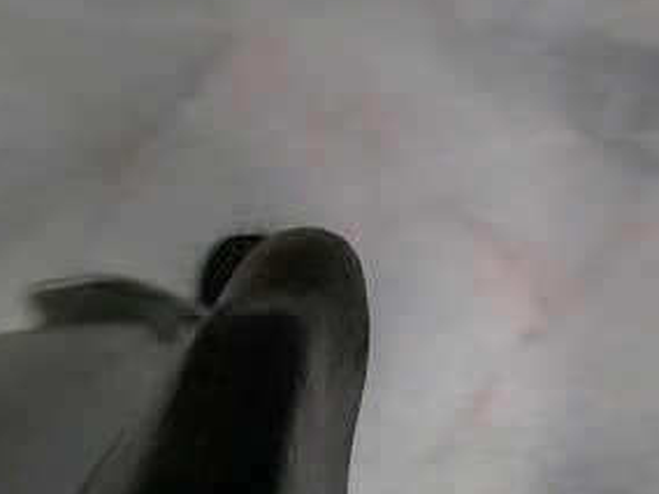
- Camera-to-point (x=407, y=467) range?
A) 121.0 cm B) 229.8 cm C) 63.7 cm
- C)
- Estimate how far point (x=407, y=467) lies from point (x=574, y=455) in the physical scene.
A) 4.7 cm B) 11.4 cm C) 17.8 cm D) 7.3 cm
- B)
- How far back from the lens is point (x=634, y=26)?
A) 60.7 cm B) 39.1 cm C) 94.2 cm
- A)
